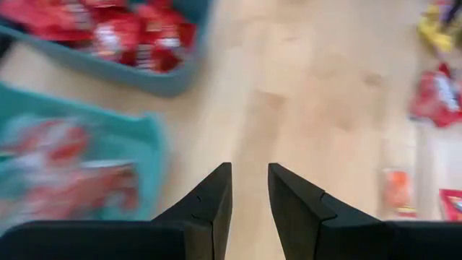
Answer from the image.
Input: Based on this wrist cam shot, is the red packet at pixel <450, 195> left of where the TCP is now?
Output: no
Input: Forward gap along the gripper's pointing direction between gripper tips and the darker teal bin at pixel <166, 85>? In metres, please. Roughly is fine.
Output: 0.14 metres
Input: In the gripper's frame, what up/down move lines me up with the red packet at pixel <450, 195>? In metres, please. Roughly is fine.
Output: down: 0.12 metres
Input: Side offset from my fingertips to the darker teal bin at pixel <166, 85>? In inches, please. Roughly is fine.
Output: left: 3 inches
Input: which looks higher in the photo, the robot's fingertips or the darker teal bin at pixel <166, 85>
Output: the darker teal bin at pixel <166, 85>
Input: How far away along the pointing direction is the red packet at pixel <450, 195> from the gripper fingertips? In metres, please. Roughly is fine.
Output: 0.15 metres
